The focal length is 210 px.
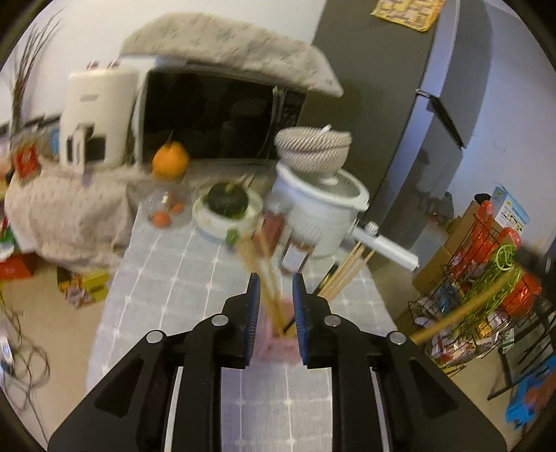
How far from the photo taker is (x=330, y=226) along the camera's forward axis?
0.460m

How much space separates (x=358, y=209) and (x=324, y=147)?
14.8cm

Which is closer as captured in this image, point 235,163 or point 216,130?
point 216,130

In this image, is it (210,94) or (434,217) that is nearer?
(210,94)

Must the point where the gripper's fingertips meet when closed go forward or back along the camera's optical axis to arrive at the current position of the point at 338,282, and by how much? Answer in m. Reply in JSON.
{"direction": "forward", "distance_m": 0.166}

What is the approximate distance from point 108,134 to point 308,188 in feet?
1.743

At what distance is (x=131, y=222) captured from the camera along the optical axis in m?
0.495

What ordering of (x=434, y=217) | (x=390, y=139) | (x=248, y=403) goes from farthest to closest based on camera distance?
(x=434, y=217)
(x=390, y=139)
(x=248, y=403)

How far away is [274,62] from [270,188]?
1.343 ft

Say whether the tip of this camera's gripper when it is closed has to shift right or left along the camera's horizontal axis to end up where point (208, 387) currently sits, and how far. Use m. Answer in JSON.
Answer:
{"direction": "left", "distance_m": 0.020}

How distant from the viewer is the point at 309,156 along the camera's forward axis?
431 mm

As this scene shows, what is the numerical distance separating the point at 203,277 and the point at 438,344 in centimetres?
65.7

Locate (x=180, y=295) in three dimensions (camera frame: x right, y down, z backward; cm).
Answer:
(-17.9, 12.6, -35.4)

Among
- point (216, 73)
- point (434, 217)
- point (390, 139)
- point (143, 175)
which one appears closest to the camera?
point (216, 73)

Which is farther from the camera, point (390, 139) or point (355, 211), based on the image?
point (390, 139)

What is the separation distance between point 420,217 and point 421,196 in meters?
0.254

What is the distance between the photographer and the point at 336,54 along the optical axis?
24.07 inches

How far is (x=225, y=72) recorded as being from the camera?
0.404 metres

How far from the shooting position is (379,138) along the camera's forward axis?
57.6 cm

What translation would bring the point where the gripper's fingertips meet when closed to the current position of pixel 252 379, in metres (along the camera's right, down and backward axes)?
(-0.039, 0.202, -0.140)

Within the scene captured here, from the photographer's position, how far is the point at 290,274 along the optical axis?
46.5cm

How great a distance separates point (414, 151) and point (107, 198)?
846 millimetres

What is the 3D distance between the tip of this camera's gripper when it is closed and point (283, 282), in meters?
0.334

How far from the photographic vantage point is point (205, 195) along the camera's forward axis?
1.613 feet

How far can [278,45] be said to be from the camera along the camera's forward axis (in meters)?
0.394

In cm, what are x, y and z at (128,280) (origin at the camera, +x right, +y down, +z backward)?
(-29.1, 10.3, -33.4)

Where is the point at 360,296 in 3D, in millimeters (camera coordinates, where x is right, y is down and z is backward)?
(197, 165, -465)
